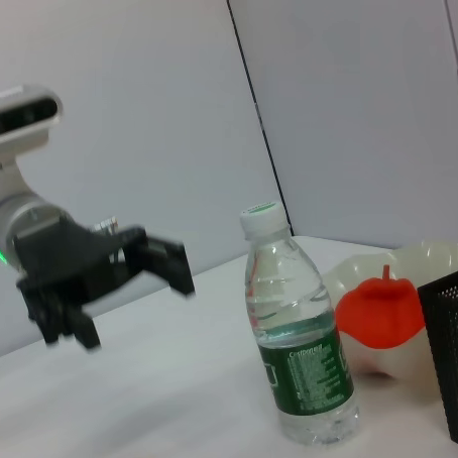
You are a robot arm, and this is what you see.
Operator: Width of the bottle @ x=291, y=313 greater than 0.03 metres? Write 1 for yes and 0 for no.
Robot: 1
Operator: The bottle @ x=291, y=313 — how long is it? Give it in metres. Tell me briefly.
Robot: Around 0.178 metres, longest side.
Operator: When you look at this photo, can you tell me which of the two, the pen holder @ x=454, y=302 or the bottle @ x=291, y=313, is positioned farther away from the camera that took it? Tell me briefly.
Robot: The bottle is further.
